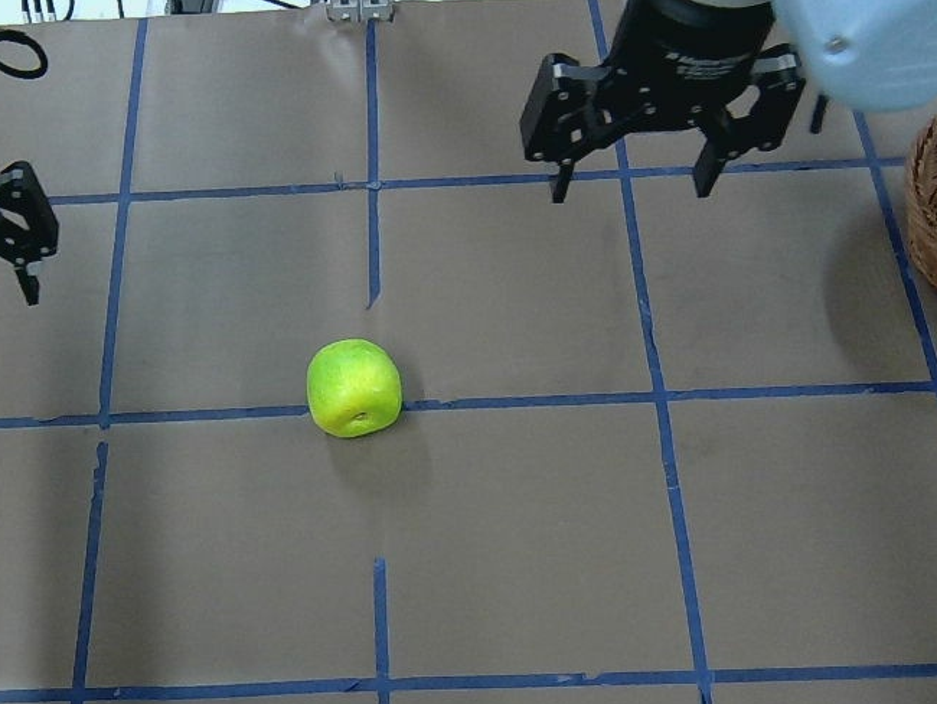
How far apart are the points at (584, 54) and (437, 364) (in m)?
0.39
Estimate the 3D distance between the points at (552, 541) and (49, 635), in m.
0.42
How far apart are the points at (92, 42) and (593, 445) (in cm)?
68.8
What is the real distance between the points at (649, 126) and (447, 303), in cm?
36.2
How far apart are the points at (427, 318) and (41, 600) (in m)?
0.41
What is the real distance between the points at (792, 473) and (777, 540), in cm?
6.1
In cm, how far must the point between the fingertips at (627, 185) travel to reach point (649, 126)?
7.0
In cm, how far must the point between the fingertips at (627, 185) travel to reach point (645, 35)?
15.0
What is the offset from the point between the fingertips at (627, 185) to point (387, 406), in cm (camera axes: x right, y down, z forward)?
-14.7, 13.7, 18.5
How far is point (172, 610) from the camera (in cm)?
82.3
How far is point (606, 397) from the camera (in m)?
0.88
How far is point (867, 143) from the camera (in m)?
0.97
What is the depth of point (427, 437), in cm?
86.9
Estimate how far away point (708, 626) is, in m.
0.79
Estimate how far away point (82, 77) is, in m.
1.06
